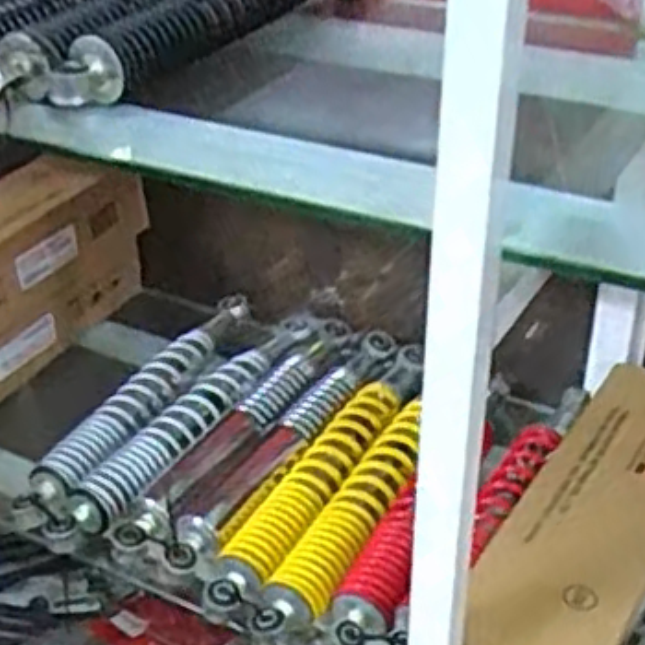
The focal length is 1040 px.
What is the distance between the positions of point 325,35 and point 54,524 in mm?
428

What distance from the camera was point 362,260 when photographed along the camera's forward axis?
3.685ft

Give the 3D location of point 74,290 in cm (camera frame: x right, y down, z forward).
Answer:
(-24.5, -3.2, 102.4)

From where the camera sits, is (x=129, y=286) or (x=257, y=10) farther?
(x=129, y=286)

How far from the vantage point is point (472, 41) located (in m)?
0.424

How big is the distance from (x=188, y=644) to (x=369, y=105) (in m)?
0.590

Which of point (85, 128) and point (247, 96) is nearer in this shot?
point (85, 128)

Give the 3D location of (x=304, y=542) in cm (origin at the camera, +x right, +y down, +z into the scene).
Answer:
(-1.3, 16.6, 78.3)

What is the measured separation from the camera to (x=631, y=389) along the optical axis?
850 millimetres

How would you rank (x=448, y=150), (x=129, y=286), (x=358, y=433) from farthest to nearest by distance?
(x=129, y=286)
(x=358, y=433)
(x=448, y=150)

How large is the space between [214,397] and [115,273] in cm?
22.0

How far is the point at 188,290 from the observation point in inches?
44.64

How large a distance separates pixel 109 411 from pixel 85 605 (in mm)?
353

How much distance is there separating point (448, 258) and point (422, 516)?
15.5 cm

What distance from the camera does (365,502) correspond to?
2.660 feet

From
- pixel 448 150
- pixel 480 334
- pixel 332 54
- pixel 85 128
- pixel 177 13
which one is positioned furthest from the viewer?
pixel 332 54

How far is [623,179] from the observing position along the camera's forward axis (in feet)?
2.462

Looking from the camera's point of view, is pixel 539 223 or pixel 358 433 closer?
pixel 539 223

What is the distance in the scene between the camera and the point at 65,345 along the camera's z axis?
1.109 m

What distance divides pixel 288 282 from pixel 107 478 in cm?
38.5

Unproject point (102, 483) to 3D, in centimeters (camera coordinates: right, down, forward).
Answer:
(-17.8, 13.0, 83.4)

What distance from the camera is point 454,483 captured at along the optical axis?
55.2 centimetres

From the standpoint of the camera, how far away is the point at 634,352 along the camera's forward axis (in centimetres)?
87.9
